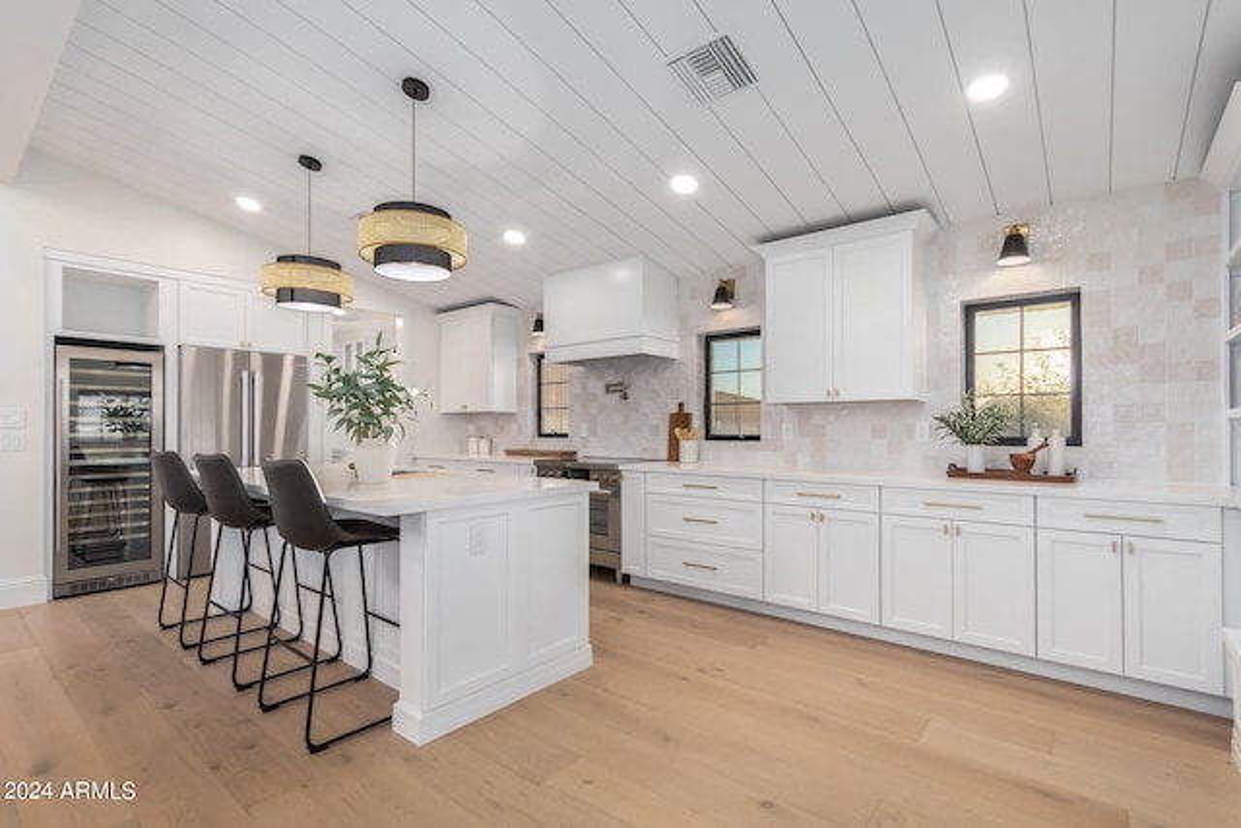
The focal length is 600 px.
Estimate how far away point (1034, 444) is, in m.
3.190
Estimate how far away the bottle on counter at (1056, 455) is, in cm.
300.0
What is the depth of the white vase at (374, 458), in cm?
278.7
